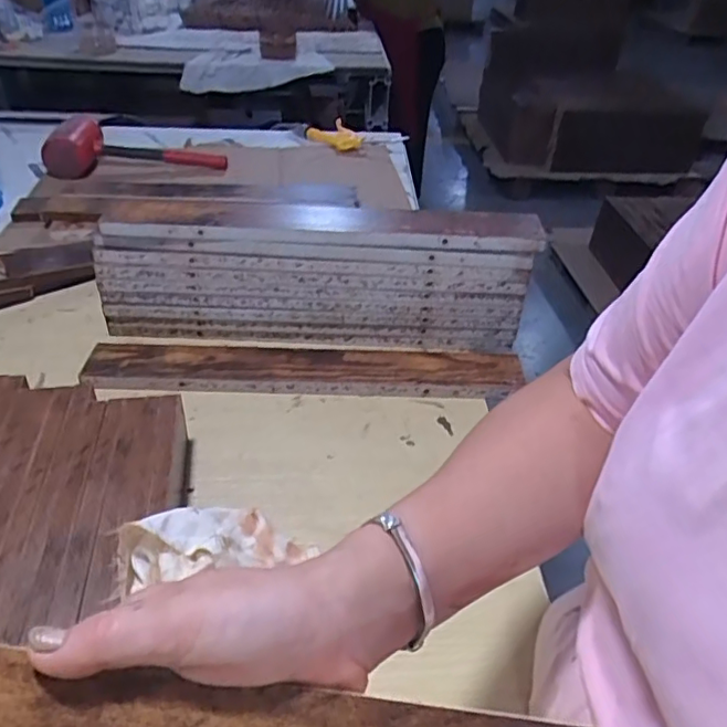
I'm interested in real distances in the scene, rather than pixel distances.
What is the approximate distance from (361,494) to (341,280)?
24.1cm

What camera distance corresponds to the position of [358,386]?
67.0cm

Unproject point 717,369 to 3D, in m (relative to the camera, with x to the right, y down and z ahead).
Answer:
(0.135, 0.002, 0.243)

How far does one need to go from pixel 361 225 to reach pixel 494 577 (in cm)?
45.2

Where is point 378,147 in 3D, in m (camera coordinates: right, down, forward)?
(0.031, -0.444, 1.313)

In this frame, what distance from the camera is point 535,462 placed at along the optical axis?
328 millimetres

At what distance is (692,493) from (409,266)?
0.478 meters

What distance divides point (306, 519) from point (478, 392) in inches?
9.27

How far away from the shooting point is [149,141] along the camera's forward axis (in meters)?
1.410

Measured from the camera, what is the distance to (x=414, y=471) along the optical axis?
599mm

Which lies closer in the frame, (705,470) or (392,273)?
(705,470)

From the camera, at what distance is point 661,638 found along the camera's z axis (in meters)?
0.234

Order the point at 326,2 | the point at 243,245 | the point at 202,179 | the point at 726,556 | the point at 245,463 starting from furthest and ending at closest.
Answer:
the point at 326,2
the point at 202,179
the point at 243,245
the point at 245,463
the point at 726,556

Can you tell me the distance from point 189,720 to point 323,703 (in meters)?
0.049

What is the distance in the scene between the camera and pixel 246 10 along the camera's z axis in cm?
226.2

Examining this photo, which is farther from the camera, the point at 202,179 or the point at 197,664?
the point at 202,179

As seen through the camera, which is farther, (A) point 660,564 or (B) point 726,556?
(A) point 660,564

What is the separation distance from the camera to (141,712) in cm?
23.2

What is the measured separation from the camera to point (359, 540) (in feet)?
0.912

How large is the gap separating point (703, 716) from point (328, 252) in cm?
54.2

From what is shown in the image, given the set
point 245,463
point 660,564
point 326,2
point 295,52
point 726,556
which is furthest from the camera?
point 326,2

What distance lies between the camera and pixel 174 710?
234 millimetres

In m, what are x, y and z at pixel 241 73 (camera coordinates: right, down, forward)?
(-0.355, -0.843, 1.859)
